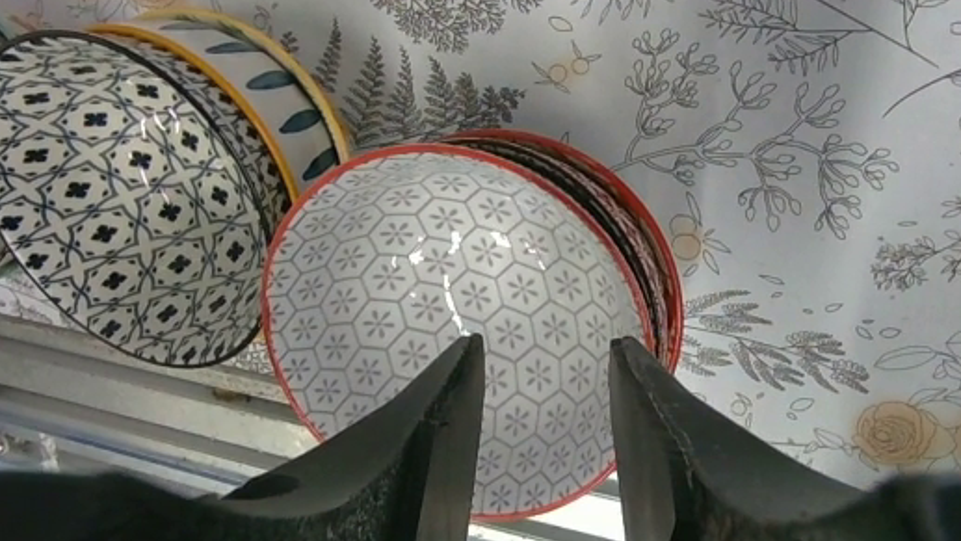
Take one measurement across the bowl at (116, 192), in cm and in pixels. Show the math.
Real size ≈ 11.2 cm
Edges: (0, 49), (239, 348)
Apparent size = √((239 − 0)² + (348 − 49)²) = 383 px
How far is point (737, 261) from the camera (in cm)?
27.1
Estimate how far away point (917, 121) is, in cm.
24.3
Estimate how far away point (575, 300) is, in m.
0.24
